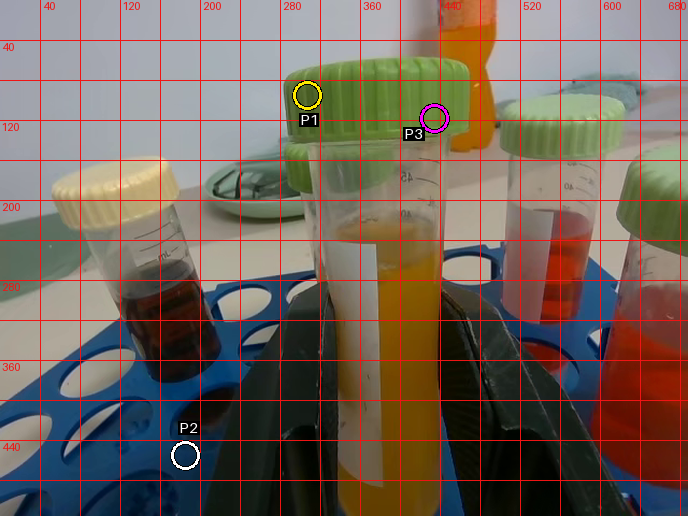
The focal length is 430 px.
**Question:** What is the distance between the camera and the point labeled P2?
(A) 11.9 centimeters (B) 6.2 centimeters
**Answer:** (A) 11.9 centimeters

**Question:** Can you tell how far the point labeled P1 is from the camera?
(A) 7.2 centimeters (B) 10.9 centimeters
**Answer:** (A) 7.2 centimeters

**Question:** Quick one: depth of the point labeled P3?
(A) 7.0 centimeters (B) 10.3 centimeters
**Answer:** (A) 7.0 centimeters

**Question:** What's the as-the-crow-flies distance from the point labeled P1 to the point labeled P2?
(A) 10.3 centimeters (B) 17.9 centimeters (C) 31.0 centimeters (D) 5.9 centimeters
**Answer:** (A) 10.3 centimeters

